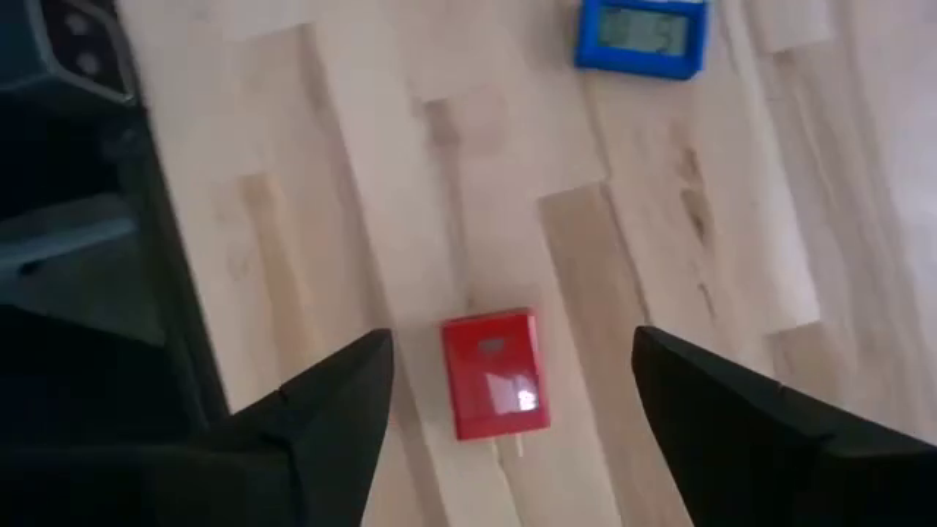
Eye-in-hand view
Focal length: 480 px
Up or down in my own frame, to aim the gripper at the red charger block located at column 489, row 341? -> Move down.
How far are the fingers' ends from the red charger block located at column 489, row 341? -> Estimated at 11.2 centimeters.
